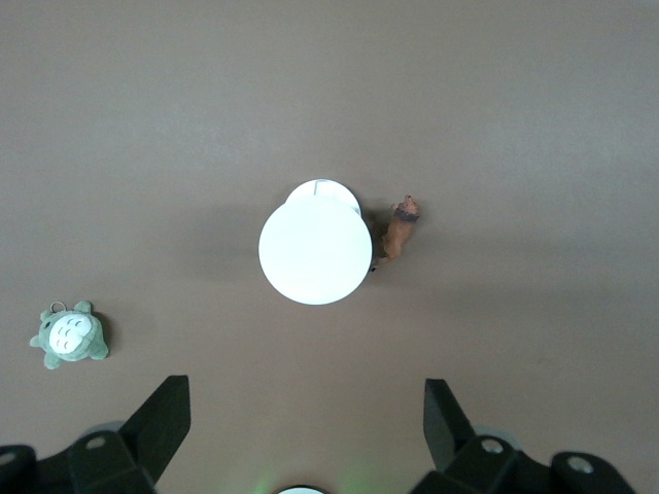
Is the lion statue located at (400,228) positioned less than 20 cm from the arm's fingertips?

No.

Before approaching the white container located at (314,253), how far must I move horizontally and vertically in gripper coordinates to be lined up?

Left by 0.9 cm, up by 3.8 cm.

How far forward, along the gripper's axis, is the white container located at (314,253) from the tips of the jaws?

25.0 cm.

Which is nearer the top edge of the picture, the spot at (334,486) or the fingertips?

The fingertips.

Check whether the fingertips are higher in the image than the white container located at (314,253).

No.

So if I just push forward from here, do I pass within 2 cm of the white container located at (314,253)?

No.

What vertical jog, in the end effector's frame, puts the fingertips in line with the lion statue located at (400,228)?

Up by 5.8 cm.

